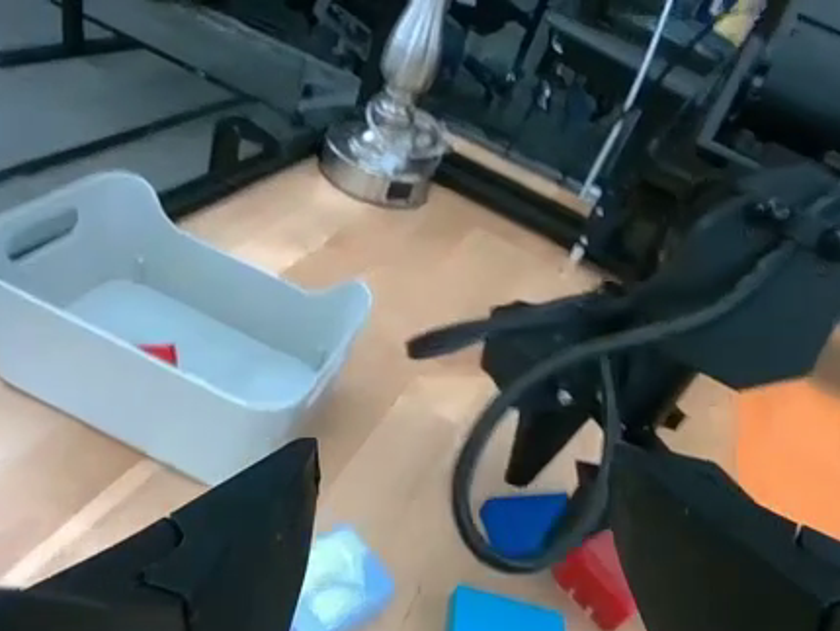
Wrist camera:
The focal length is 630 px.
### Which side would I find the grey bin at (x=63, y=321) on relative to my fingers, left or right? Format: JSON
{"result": "left"}

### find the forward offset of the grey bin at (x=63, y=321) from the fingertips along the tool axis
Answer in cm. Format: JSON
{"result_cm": 19.5}

